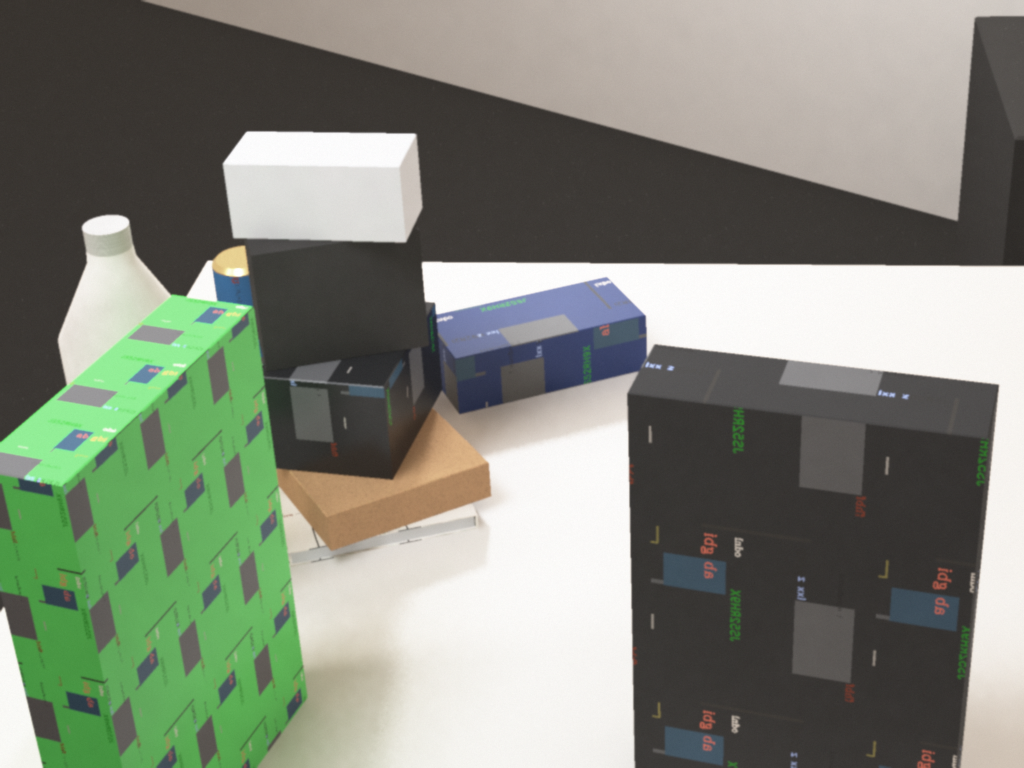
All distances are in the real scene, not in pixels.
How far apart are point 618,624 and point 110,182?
3.003m

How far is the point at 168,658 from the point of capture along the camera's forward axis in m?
1.027

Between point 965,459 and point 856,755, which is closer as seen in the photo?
point 965,459

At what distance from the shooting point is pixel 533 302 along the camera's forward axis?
1.585 meters

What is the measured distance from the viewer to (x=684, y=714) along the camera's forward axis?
108.2 cm

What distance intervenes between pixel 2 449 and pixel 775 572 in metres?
0.430

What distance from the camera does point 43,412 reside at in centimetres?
96.5

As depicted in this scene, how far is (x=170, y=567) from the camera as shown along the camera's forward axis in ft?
3.328

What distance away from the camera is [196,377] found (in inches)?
39.81

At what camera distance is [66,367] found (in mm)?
1180

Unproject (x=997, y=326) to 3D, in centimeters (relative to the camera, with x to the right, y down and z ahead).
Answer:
(44.2, -5.2, 161.8)

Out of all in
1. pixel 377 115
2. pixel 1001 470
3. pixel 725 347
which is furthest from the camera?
pixel 377 115

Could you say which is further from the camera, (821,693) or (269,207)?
(269,207)

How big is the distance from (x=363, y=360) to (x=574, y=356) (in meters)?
0.253

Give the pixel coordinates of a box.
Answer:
[324, 186]

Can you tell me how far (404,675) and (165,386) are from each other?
33.9 centimetres

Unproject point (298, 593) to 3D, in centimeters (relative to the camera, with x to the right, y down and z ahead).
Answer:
(-15.9, 15.6, 131.9)

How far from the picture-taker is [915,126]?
3.614 m
